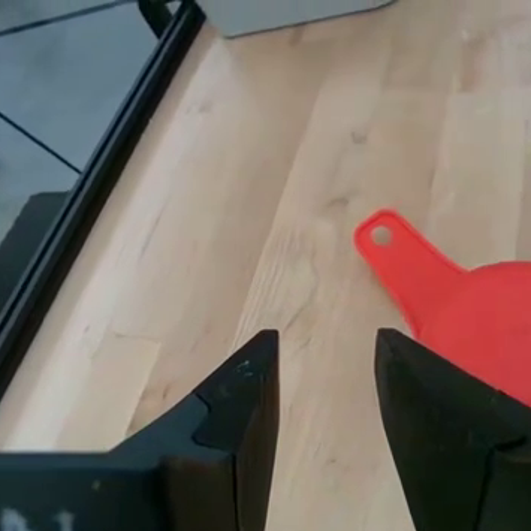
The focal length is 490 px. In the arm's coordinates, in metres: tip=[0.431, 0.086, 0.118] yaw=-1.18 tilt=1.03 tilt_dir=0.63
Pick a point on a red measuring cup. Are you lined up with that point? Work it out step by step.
Red measuring cup: at (522, 337)
Spot straight below the gripper: (419, 479)
Gap right in the picture ≈ 0.048 m
Gap up in the picture ≈ 0.032 m
Picture right, in the arm's axes = (cos(yaw), sin(yaw)) = (cos(-1.18), sin(-1.18)) = (0.381, -0.925)
Picture up, in the arm's axes = (-sin(yaw), cos(yaw)) = (0.925, 0.381)
Move = gap right * picture right + gap up * picture up = 0.048 * (0.381, -0.925) + 0.032 * (0.925, 0.381) = (0.048, -0.032) m
Goal = tip + move = (0.431, 0.086) + (0.048, -0.032) = (0.479, 0.054) m
Distance to move = sqrt(0.048^2 + (-0.032)^2) = 0.058 m
Lined up (within 0.02 m)? 0.058 >= 0.02, so no
